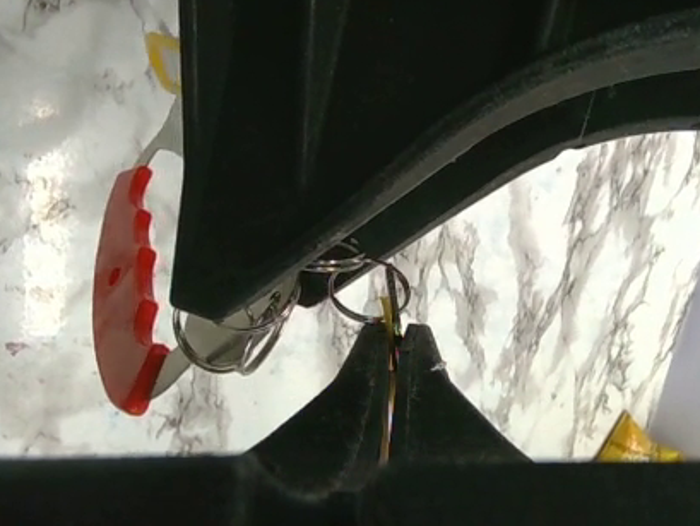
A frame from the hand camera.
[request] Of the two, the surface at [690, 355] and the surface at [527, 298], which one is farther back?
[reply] the surface at [690, 355]
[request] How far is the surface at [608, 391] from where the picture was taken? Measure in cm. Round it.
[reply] 63 cm
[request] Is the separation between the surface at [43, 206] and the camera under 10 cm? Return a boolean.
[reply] false
